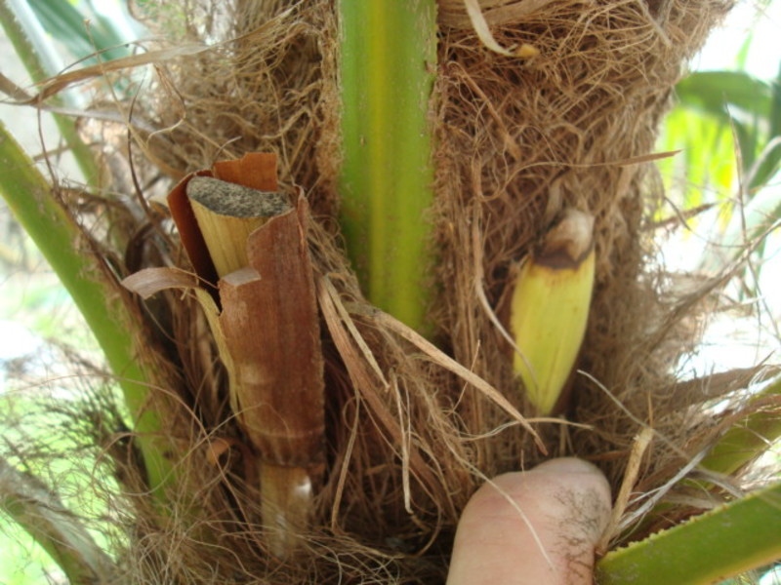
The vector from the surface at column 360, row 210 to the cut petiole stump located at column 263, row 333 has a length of 31 mm.
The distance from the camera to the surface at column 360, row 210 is 199 mm.
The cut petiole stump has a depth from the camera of 182 mm.
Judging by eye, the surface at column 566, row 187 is 217 mm from the camera.
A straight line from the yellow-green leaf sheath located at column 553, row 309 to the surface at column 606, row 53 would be 49 mm long.
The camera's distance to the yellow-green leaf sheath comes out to 213 mm.
